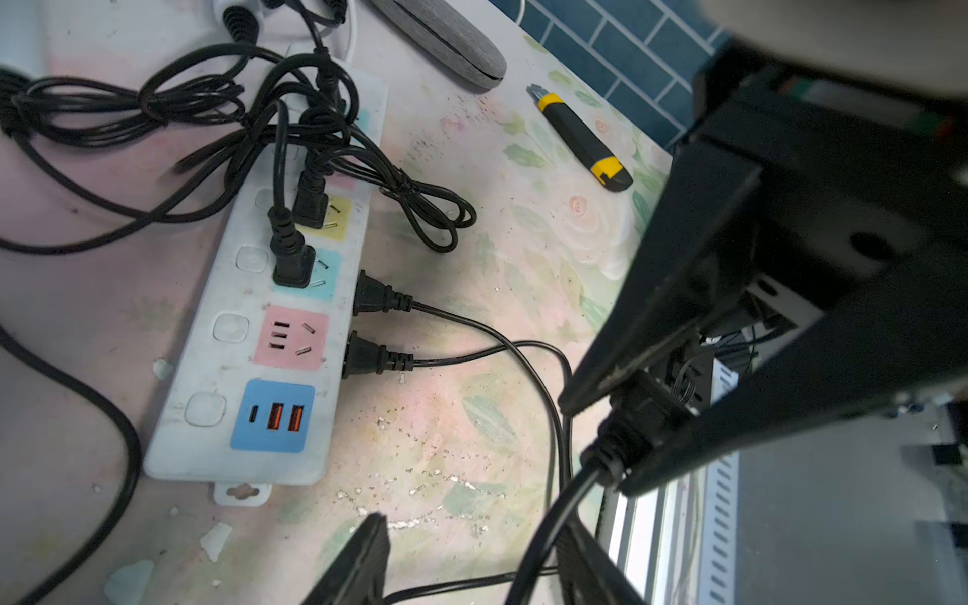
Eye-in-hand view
Holding the gripper still, which way must the white power strip be shifted, right or left as the camera sees it, to end up at the gripper?
(A) left (B) right
B

After the wrist spins the camera 180 degrees about its viewing axis, where does the white power strip appear, left or right?
(A) right (B) left
A

